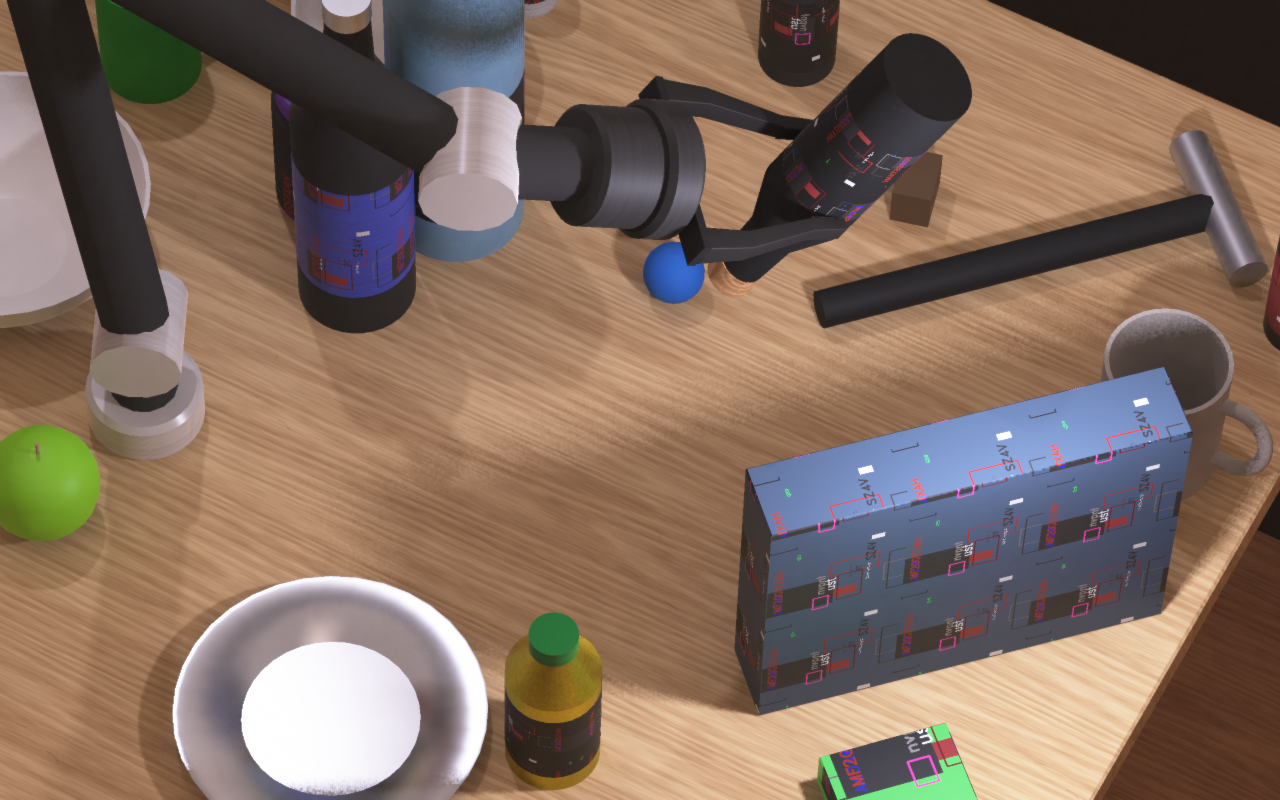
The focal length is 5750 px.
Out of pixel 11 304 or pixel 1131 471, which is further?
pixel 11 304

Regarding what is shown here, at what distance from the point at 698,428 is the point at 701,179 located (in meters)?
0.359

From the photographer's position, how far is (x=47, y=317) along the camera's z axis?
3.627m

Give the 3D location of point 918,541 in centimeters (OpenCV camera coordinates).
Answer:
(16.5, 8.4, 341.2)

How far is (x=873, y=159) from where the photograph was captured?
10.980 ft

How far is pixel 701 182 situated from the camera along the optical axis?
3316mm

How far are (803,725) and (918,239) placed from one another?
14.79 inches

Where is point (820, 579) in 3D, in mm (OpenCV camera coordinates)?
(107, 107, 3414)

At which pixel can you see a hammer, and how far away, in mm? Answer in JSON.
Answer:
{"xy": [1071, 246], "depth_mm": 3700}

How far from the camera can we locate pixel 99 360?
3538mm

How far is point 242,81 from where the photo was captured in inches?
149.23

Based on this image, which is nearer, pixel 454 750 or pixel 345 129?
pixel 345 129

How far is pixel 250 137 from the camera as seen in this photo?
3.765 metres

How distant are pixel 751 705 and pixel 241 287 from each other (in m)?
0.448

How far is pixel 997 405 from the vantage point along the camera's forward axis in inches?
144.02

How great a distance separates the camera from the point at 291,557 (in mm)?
3584

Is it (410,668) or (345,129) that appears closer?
(345,129)

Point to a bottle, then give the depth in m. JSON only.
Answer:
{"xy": [553, 704], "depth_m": 3.415}

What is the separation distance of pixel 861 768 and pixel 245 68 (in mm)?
591
